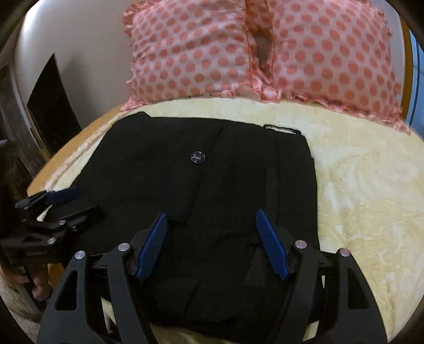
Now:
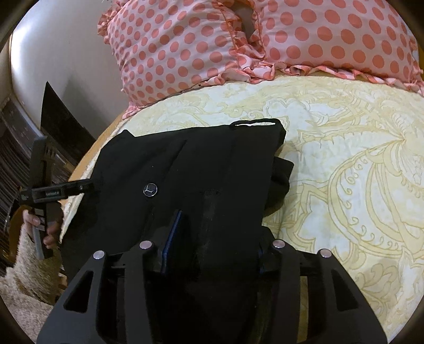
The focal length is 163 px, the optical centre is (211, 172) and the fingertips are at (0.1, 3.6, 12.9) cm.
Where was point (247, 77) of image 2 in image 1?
[258, 96]
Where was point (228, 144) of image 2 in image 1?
[268, 138]
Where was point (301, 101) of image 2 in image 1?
[303, 121]
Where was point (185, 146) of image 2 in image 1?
[224, 131]
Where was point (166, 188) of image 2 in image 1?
[214, 159]
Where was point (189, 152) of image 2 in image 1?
[229, 136]
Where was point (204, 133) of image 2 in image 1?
[238, 125]
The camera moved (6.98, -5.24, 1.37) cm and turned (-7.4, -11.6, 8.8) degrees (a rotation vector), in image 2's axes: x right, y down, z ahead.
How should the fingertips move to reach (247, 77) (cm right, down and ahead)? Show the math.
Same point in image 1: (258, 96)
Lens distortion: significant, but it mostly cancels in the depth
Without the rotation = (258, 96) rotated by (7.4, 11.6, -8.8) degrees = (285, 51)
Disparity in x = 285 - 247 = 38 px
Pixels from centre = 285 - 211 = 74 px
Depth = (focal length * move right - pixels from centre * move ahead) / disparity = (163 * 6.98 - 74 * 1.37) / 38 = (1137.74 - 101.38) / 38 = 1036.36 / 38 = 27.3 cm
Right of the camera ≈ 7.0 cm
Down from the camera ≈ -18.5 cm
Offset = (right, down, depth) - fingertips = (7.0, -18.5, 27.3) - (0.1, 3.6, 12.9) = (6.9, -22.1, 14.4) cm
Between the fingers? no
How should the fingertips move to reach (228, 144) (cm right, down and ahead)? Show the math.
Same point in image 1: (268, 138)
Lens distortion: small
Without the rotation = (268, 138) rotated by (7.4, 11.6, -8.8) degrees = (303, 98)
Disparity in x = 303 - 228 = 75 px
Pixels from centre = 303 - 211 = 92 px
Depth = (focal length * move right - pixels from centre * move ahead) / disparity = (163 * 6.98 - 92 * 1.37) / 75 = (1137.74 - 126.04) / 75 = 1011.7 / 75 = 13.5 cm
Right of the camera = (x - centre x) * depth / focal length = (228 - 211) * 13.5 / 163 = 1.4 cm
Down from the camera = (y - centre y) * depth / focal length = (144 - 172) * 13.5 / 163 = -2.3 cm
Offset = (right, down, depth) - fingertips = (1.4, -2.3, 13.5) - (0.1, 3.6, 12.9) = (1.3, -5.9, 0.6) cm
Between the fingers? no
